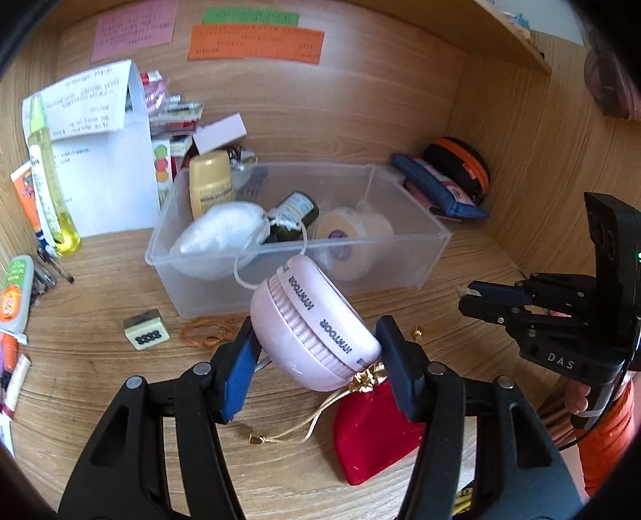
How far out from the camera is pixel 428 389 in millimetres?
68

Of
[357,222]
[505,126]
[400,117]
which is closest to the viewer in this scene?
[357,222]

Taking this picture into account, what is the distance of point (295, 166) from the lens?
0.284 meters

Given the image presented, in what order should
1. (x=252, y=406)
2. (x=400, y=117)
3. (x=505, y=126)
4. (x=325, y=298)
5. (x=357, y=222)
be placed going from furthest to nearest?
1. (x=400, y=117)
2. (x=505, y=126)
3. (x=357, y=222)
4. (x=252, y=406)
5. (x=325, y=298)

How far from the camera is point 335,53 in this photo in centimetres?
29.9

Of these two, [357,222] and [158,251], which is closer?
[158,251]

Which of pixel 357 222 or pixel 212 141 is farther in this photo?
pixel 212 141

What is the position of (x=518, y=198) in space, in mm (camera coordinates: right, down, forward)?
(354, -108, 326)

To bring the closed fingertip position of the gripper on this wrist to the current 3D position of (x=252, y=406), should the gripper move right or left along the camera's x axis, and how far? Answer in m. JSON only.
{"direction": "left", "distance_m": 0.047}

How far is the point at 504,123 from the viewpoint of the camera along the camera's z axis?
0.309m

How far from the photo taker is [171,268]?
5.70 inches

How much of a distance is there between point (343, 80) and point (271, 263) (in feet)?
1.179

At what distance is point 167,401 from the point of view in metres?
0.060

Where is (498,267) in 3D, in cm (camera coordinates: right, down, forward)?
(29.3, 1.4, 32.8)

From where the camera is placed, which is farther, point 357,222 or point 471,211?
point 471,211

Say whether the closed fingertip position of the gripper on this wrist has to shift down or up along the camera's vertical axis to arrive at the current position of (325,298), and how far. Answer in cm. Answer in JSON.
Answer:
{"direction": "up", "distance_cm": 2.1}

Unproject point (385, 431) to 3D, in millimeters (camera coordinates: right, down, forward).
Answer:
(44, 118, 133)

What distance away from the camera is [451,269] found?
301 millimetres

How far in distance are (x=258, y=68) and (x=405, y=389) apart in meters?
0.419

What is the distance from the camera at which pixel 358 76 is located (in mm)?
340

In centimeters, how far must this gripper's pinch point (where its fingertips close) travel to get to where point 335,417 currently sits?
6.9

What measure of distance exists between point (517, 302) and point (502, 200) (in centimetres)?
31.3

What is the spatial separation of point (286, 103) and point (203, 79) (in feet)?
0.475

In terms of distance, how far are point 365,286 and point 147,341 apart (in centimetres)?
20.3

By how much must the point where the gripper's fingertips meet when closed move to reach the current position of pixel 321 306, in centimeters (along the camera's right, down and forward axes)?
(0.0, -1.9, -4.9)

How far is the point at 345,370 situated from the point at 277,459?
99 millimetres

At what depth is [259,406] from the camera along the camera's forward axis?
146 mm
